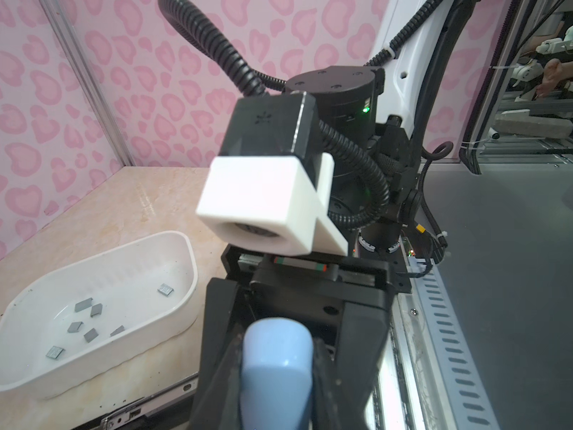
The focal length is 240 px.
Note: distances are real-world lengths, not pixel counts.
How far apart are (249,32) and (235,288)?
0.623 m

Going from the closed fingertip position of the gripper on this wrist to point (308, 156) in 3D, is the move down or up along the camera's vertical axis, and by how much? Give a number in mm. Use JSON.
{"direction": "up", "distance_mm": 67}

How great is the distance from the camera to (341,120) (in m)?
0.145

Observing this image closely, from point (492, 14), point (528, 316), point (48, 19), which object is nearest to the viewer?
point (528, 316)

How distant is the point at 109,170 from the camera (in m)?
0.750

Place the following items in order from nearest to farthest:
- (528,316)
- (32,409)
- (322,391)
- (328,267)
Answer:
(322,391)
(328,267)
(32,409)
(528,316)

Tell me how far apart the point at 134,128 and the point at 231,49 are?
2.723ft

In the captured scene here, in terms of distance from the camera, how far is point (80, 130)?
2.158ft

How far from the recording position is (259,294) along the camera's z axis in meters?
0.138

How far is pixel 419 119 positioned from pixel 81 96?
33.58 inches

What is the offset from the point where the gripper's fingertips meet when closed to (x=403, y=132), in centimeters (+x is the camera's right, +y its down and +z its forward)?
(11.0, -12.0, 12.6)

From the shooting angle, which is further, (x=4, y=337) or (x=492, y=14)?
(x=492, y=14)

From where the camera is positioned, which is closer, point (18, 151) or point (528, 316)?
point (528, 316)

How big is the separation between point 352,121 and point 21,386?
1.316 feet

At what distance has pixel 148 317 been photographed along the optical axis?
1.174 feet

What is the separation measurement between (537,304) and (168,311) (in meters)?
0.490

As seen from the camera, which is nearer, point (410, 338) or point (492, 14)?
point (410, 338)

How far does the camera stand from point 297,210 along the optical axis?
0.229 feet

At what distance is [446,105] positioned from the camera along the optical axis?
59.2cm

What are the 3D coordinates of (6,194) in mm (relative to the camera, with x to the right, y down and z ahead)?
(-622, -42, 505)

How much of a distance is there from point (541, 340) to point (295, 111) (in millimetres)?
425

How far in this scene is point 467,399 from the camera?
26.9cm

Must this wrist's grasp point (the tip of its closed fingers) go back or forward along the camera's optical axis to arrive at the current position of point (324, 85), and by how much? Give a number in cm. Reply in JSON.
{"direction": "forward", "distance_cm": 5.4}

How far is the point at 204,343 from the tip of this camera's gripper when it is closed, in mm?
45

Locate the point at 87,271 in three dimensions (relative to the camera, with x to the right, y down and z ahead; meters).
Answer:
(-0.320, 0.085, 0.373)

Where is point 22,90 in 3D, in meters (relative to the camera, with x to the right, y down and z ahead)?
(-0.611, -0.270, 0.527)

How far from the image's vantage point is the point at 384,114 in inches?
8.99
